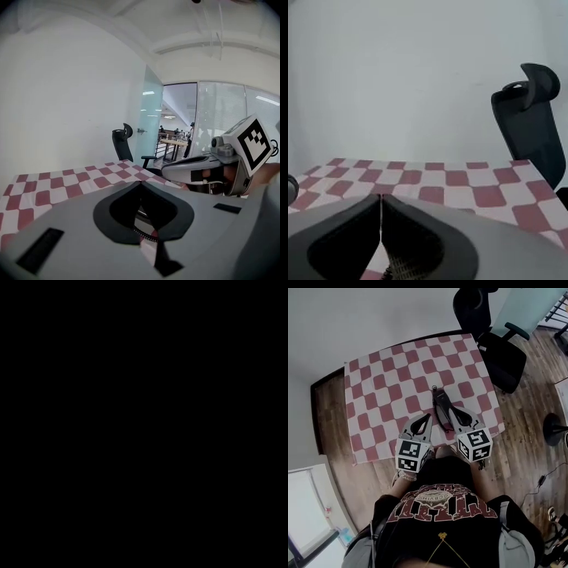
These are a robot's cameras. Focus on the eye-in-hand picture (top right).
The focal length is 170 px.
[request] What distance separates pixel <329, 43> from pixel <344, 7> (cm)? Roughly is fine.
[reply] The distance is about 31 cm.
[request] How do pixel <424, 190> and pixel <329, 232> compare, which is closer to the camera?
[reply] Pixel <329, 232> is closer.
[request] At what distance from the camera does pixel <329, 43> appear (cm)? Roughly is fine.
[reply] About 96 cm.
[request] Looking at this photo, what's the depth of pixel <478, 24> (cm)? Roughly is fine.
[reply] I'd estimate 91 cm.
[request] Next: pixel <344, 7> or pixel <515, 134>, which is closer to the camera?
[reply] I'd say pixel <515, 134>.
[request] How far from the camera would you say pixel <339, 181> is (cm)? Roughly is fine.
[reply] Close to 49 cm.
